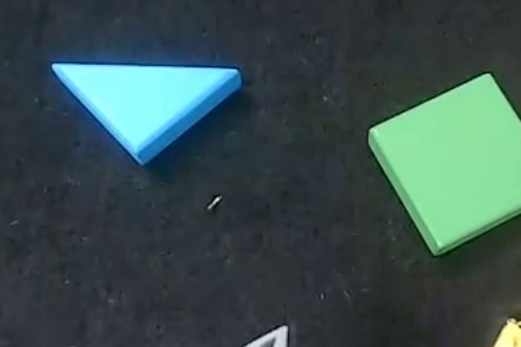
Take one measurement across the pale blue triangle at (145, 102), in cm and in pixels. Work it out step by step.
True span ~ 2.5 cm
Edge pixels: (144, 163), (147, 65)
Span in the image = sqrt((147 - 144)**2 + (163 - 65)**2) = 98 px
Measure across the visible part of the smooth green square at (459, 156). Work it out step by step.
True span ~ 3.5 cm
Edge pixels: (428, 100), (498, 224)
Span in the image = sqrt((498 - 428)**2 + (224 - 100)**2) = 142 px
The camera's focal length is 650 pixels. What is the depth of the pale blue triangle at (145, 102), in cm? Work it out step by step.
Depth = focal length * true span / span in the image = 650 * 2.5 / 98 = 16.6 cm
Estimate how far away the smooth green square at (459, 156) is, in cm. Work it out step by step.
Depth = focal length * true span / span in the image = 650 * 3.5 / 142 = 16.0 cm
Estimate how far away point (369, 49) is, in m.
0.18
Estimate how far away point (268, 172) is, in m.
0.17
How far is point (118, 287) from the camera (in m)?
0.16
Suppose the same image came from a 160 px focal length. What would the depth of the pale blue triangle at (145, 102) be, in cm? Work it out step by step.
Depth = focal length * true span / span in the image = 160 * 2.5 / 98 = 4.1 cm
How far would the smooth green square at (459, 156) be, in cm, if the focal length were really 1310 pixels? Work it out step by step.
Depth = focal length * true span / span in the image = 1310 * 3.5 / 142 = 32.3 cm
